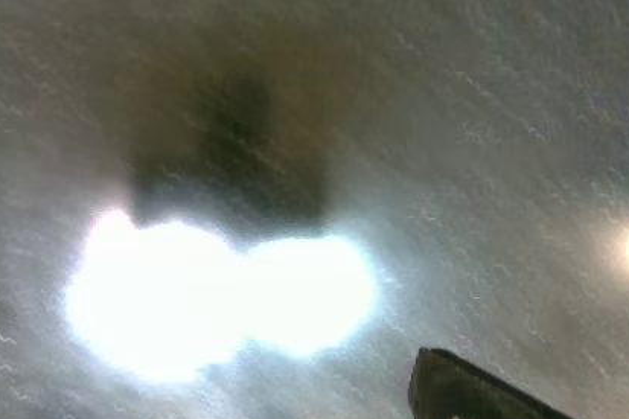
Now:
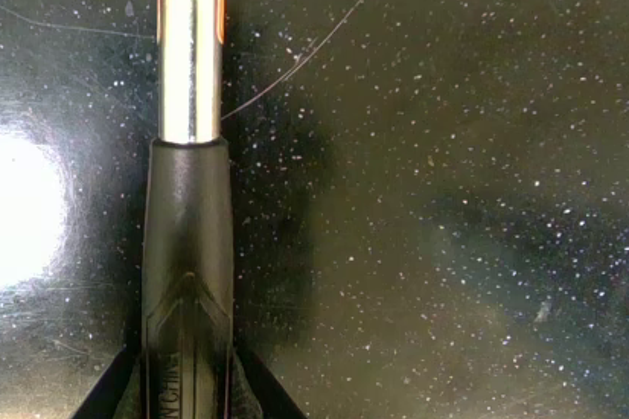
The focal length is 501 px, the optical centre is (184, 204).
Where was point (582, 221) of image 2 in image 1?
out of view
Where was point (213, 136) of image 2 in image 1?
out of view
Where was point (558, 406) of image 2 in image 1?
out of view
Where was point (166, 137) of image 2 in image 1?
out of view
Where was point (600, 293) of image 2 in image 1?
out of view
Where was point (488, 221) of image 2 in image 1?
out of view
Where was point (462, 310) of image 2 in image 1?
out of view
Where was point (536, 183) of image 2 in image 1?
out of view
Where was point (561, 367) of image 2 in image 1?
out of view
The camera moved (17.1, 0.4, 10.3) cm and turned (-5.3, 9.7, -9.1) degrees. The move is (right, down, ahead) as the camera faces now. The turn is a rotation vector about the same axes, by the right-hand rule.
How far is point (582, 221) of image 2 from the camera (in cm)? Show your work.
In image 1: out of view, so can't triangulate
Depth by eye ≈ 9.1 cm
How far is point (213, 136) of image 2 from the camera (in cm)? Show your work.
In image 1: out of view, so can't triangulate
Depth by eye ≈ 8.2 cm
